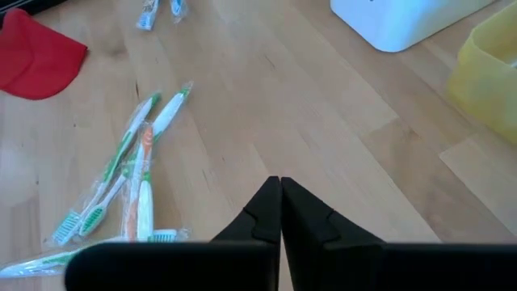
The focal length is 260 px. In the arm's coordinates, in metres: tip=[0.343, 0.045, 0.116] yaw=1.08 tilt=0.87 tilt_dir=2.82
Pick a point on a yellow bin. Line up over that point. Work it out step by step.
Yellow bin: pixel (481, 86)
Going straight down, the gripper lands at: (299, 238)
Gap right in the image ≈ 0.162 m
Gap up in the image ≈ 0.112 m
Image right, in the arm's axes = (cos(yaw), sin(yaw)) = (cos(1.08), sin(1.08)) = (0.471, 0.882)
Image up, in the arm's axes = (-sin(yaw), cos(yaw)) = (-0.882, 0.471)
Move = gap right × image right + gap up × image up = 0.162 × (0.471, 0.882) + 0.112 × (-0.882, 0.471) = (-0.022, 0.196) m
Target = tip + move = (0.343, 0.045) + (-0.022, 0.196) = (0.321, 0.241) m
Distance to move = √((-0.022)² + 0.196²) = 0.197 m
Lined up before moving (within 0.02 m)? 0.197 ≥ 0.02, so no
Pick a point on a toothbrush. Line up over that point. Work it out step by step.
Toothbrush: pixel (69, 226)
Going straight down, the gripper lands at: (299, 238)
Gap right in the image ≈ -0.218 m
Gap up in the image ≈ 0.012 m
Image right, in the arm's axes = (cos(yaw), sin(yaw)) = (cos(1.08), sin(1.08)) = (0.471, 0.882)
Image up, in the arm's axes = (-sin(yaw), cos(yaw)) = (-0.882, 0.471)
Move = gap right × image right + gap up × image up = -0.218 × (0.471, 0.882) + 0.012 × (-0.882, 0.471) = (-0.113, -0.187) m
Target = tip + move = (0.343, 0.045) + (-0.113, -0.187) = (0.230, -0.142) m
Distance to move = √((-0.113)² + (-0.187)²) = 0.218 m
Lined up before moving (within 0.02 m)? 0.218 ≥ 0.02, so no
